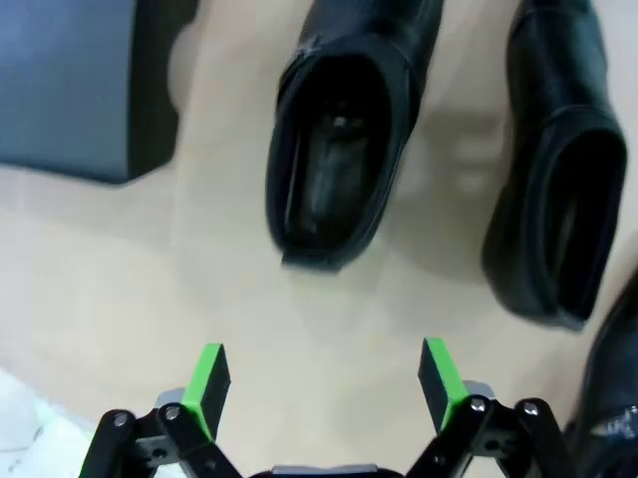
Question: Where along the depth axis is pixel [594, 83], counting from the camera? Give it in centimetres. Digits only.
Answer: 15.2

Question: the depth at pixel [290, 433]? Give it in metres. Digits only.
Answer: 0.320

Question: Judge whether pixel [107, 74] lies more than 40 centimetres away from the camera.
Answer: No.

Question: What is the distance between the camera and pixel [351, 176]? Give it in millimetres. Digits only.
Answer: 253

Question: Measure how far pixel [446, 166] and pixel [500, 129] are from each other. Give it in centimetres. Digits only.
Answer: 5.3

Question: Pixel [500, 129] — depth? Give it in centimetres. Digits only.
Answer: 23.6

